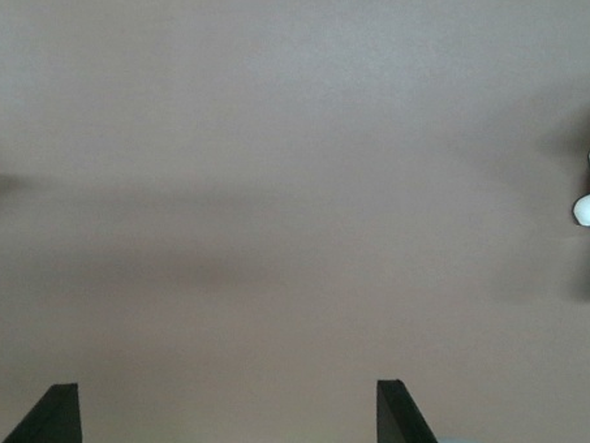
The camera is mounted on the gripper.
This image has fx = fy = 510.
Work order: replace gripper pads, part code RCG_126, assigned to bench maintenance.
Question: Depth estimate for point (418, 262), please.
Answer: 68.9cm.

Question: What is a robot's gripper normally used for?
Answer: Grasping and holding things

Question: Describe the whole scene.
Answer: The view is mostly a plain, greyish-beige surface with soft shadows across it. Two dark, pointed shapes stick up from the bottom edge, and a small white rounded thing with a dark edge is partly visible at the right. A sliver of pale blue just shows at the bottom.

Question: Find the real distance, not the image one, between the table at (468, 242) and point (323, 193).
Answer: 20.4cm.

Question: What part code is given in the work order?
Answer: RCG_126

Question: Please verify whether the lens is less than 40cm from the table at (468, 242). Write 1 for yes and 0 for no.
Answer: 0

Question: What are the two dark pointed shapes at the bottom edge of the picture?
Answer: The gripper's fingers

Question: Tell me if point (154, 171) is nearer to the camera than 30cm. Write 1 for yes and 0 for no.
Answer: 0

